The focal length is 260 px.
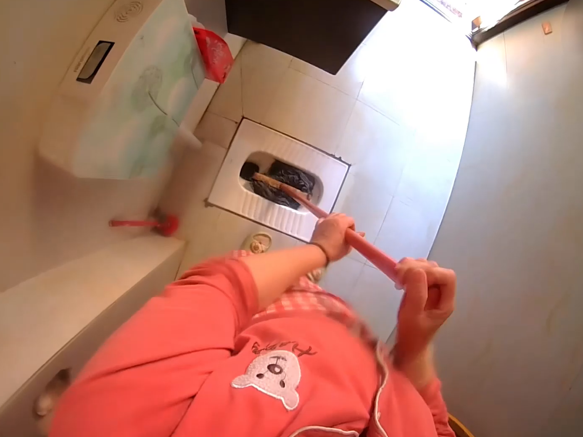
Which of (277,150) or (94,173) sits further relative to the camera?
(277,150)

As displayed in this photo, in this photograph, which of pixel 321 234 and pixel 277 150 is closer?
pixel 321 234

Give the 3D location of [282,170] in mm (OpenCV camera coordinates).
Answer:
(-46, -253, 1350)

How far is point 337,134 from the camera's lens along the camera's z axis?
1.33 m

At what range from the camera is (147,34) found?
0.963ft

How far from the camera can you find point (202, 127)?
120.0cm

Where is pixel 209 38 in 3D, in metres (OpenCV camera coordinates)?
(-0.198, -0.463, 0.522)

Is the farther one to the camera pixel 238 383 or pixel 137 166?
pixel 137 166

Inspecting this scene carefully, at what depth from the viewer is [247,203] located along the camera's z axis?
1278mm

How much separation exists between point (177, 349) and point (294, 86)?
138.9cm

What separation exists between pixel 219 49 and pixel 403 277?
696mm

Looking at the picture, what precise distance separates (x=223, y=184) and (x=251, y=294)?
3.335 feet

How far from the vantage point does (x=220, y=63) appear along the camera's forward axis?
25.01 inches

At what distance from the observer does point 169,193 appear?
118.4 cm

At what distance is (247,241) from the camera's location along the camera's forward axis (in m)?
1.28

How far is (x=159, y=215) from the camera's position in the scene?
1.06 m

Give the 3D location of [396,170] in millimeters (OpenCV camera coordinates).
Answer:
(599, -275, 1381)

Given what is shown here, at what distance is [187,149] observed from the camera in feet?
3.73

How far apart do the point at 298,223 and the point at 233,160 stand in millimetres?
454

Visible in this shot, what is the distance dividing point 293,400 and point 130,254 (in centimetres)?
72.3

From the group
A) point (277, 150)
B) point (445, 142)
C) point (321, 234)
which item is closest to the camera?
point (321, 234)

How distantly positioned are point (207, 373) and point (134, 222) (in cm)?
90.7

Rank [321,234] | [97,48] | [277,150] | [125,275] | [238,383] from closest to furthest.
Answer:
[238,383], [97,48], [321,234], [125,275], [277,150]
